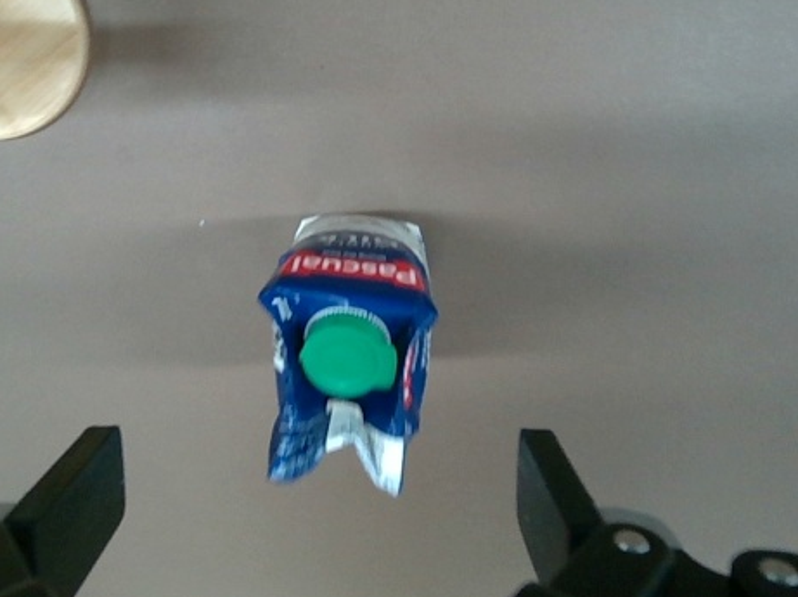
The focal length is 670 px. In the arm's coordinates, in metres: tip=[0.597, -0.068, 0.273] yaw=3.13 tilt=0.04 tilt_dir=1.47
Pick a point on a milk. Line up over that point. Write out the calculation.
Milk: at (348, 346)
Spot straight below the gripper: (334, 359)
Gap right in the image ≈ 0.005 m
Gap up in the image ≈ 0.005 m
Image right, in the arm's axes = (cos(yaw), sin(yaw)) = (cos(3.13), sin(3.13)) = (-1.000, 0.012)
Image up, in the arm's axes = (-sin(yaw), cos(yaw)) = (-0.012, -1.000)
Move = gap right · image right + gap up · image up = 0.005 · (-1.000, 0.012) + 0.005 · (-0.012, -1.000) = (-0.005, -0.005) m
Goal = tip + move = (0.597, -0.068) + (-0.005, -0.005) = (0.592, -0.073) m
Distance to move = √((-0.005)² + (-0.005)²) = 0.007 m
Lined up to begin with (within 0.02 m)? 0.007 < 0.02, so yes
